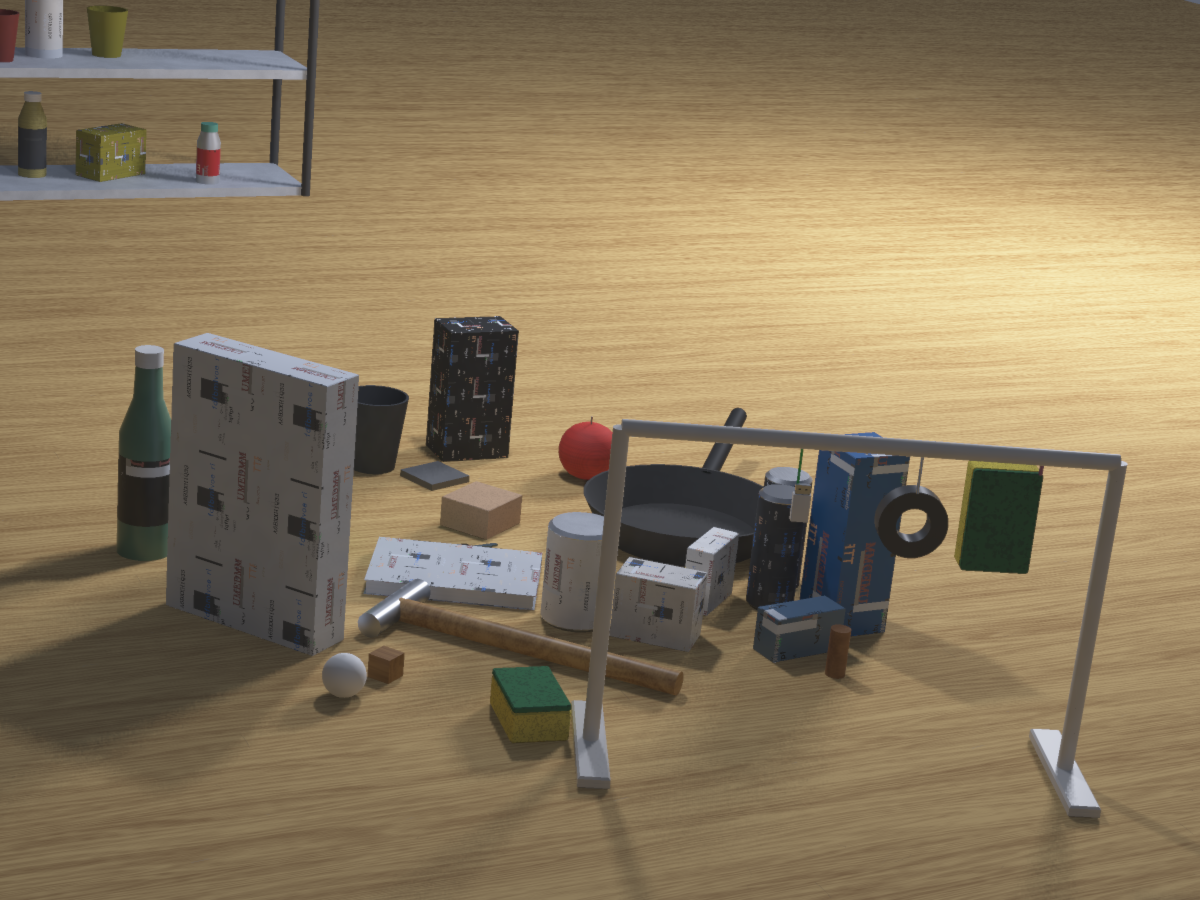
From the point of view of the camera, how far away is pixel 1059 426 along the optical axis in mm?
3195

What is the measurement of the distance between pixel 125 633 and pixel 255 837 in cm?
42.7

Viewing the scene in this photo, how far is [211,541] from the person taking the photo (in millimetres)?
2284

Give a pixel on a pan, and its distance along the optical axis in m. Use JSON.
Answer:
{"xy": [681, 504], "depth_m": 2.747}

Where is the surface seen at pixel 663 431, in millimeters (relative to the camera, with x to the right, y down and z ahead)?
(57, -16, 2008)

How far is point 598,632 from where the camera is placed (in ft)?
6.796

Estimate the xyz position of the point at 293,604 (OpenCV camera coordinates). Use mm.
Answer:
(-306, 154, 2250)

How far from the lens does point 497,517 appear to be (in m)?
2.599

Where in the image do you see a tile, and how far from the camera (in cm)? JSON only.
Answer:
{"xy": [434, 475], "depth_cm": 275.1}

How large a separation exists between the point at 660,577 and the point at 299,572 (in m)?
0.377

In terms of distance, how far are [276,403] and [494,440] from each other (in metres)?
0.672

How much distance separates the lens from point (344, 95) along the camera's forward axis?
5004 millimetres

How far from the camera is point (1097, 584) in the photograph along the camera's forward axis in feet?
6.818

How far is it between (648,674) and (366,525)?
0.498 meters

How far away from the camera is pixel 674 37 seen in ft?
20.381

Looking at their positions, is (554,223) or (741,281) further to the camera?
(554,223)

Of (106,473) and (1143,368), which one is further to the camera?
(1143,368)

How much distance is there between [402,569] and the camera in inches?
96.16

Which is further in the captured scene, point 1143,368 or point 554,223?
point 554,223
